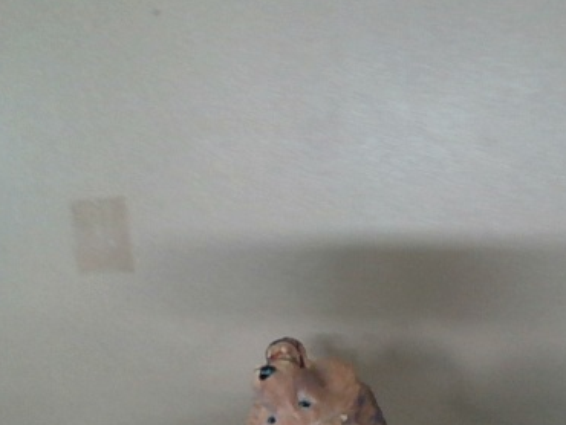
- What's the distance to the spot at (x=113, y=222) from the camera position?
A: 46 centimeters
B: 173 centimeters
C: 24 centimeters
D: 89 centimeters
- C
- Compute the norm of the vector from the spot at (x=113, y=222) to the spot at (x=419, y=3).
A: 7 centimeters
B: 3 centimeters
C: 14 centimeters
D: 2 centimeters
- C
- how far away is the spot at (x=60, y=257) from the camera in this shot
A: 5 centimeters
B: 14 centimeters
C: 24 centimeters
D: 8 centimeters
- C
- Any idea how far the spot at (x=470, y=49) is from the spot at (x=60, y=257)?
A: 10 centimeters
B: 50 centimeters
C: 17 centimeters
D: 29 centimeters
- C
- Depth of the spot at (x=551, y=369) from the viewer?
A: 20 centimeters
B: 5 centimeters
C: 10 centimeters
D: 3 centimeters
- A
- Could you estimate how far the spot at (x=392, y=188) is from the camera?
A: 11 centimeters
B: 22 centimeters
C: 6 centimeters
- B
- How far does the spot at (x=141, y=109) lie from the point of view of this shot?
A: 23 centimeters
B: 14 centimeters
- A
